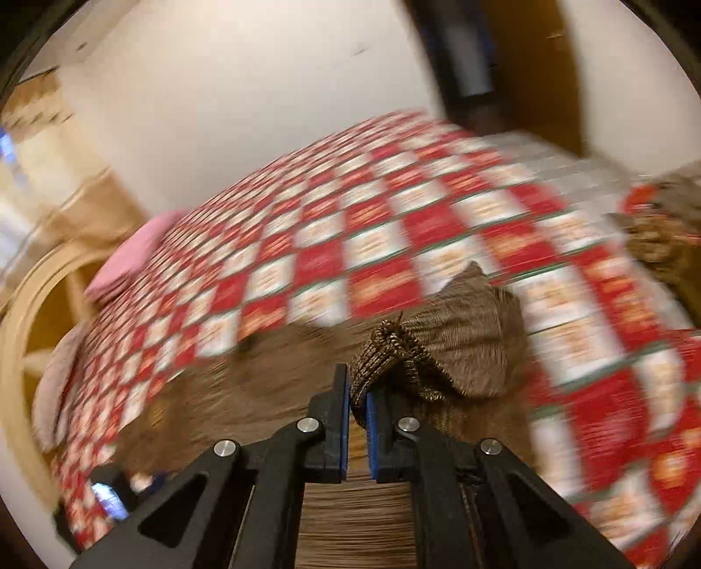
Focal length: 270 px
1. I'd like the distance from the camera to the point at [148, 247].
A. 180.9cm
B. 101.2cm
B. 101.2cm
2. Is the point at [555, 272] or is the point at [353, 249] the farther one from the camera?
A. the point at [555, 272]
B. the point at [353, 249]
B. the point at [353, 249]
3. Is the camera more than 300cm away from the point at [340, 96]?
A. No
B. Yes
A. No
